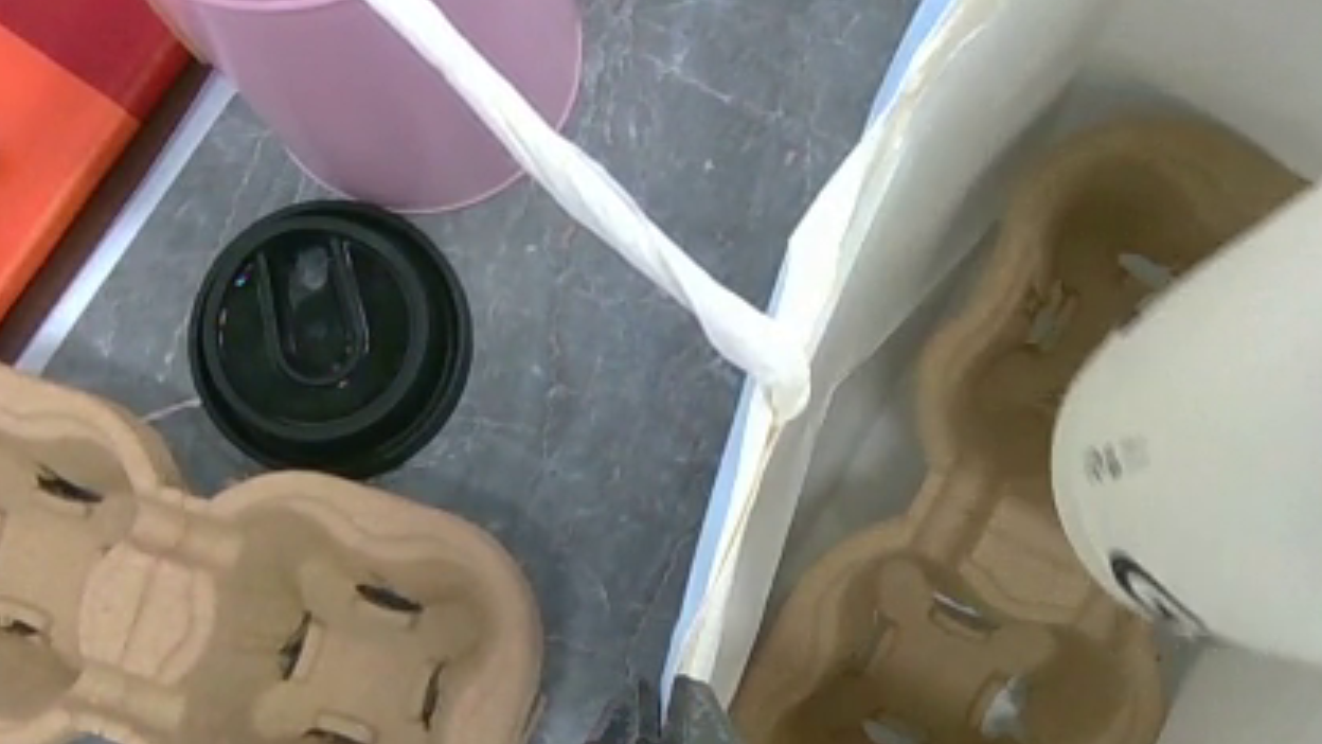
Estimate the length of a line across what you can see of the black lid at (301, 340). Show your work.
Actual size ≈ 8.6 cm
Endpoints: (192, 340), (471, 340)
Size in the image = 471 − 192 = 279 px
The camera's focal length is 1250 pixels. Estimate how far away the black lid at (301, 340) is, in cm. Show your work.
Depth = focal length × actual size ÷ size in the image = 1250 × 8.6 ÷ 279 = 38.5 cm
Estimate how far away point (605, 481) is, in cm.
39.5
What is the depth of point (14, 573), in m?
0.383
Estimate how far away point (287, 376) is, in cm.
38.3
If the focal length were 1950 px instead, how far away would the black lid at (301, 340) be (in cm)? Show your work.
Depth = focal length × actual size ÷ size in the image = 1950 × 8.6 ÷ 279 = 60.1 cm
